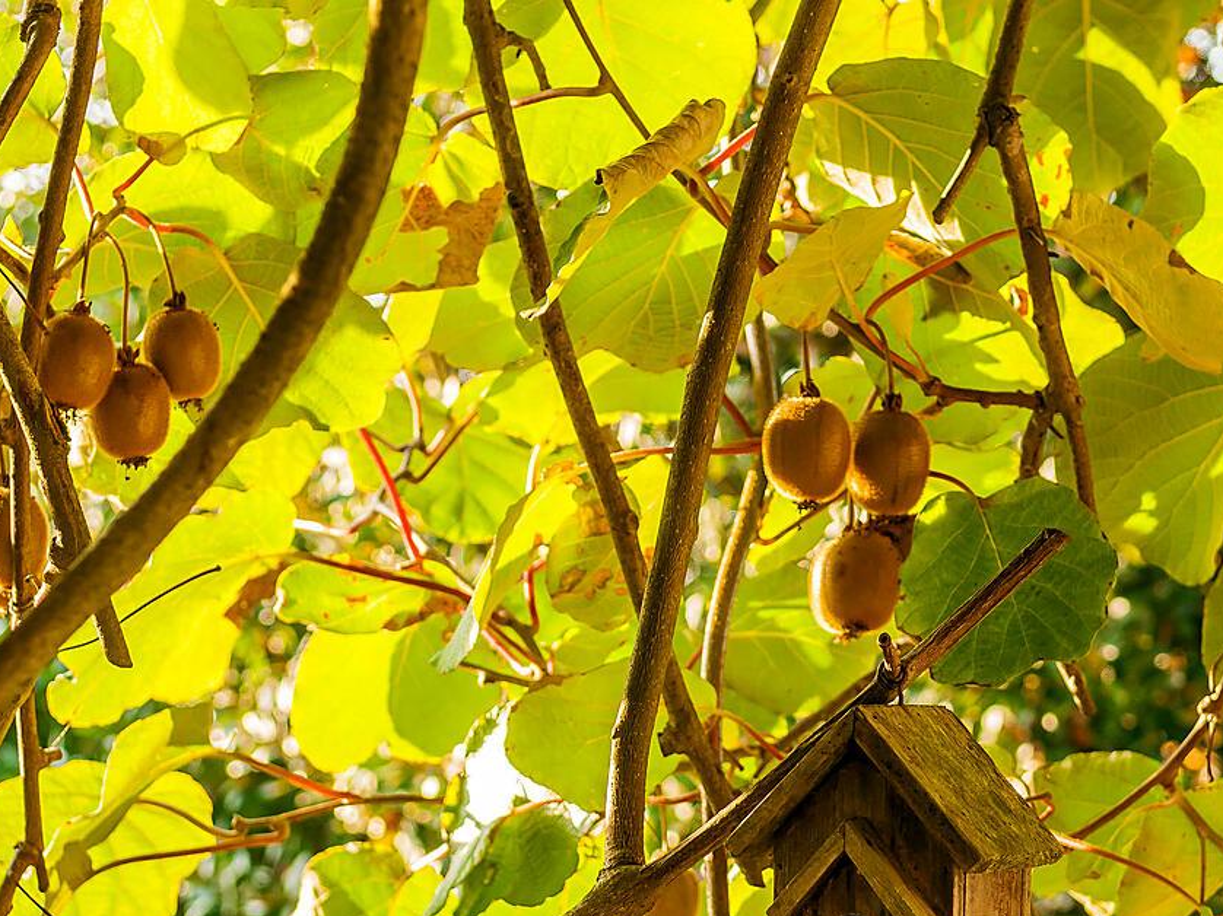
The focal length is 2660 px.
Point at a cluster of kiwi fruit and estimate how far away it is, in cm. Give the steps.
Position in the image: (872, 487)
Opposite edges: (806, 377), (872, 630)
Apparent span = √((872 − 806)² + (630 − 377)²) = 261 px
Actual span ≈ 14.8 cm
Distance from the camera = focal length × actual span ÷ apparent span = 2660 × 14.8 ÷ 261 = 150.8 cm
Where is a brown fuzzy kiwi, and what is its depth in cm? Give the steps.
Position in the image: (807, 448)
Opposite edges: (801, 396), (812, 505)
Apparent span = √((812 − 801)² + (505 − 396)²) = 110 px
Actual span ≈ 6.1 cm
Distance from the camera = focal length × actual span ÷ apparent span = 2660 × 6.1 ÷ 110 = 147.5 cm
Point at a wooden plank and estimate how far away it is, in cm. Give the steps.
Position in the image: (955, 786)
Opposite edges: (864, 706), (1035, 865)
Apparent span = √((1035 − 864)² + (865 − 706)²) = 233 px
Actual span ≈ 11.5 cm
Distance from the camera = focal length × actual span ÷ apparent span = 2660 × 11.5 ÷ 233 = 131.3 cm
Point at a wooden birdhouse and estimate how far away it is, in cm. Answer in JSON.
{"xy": [898, 894], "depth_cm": 133.4}
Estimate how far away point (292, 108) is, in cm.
155.2
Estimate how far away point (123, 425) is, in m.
1.51
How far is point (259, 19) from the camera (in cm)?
163.9
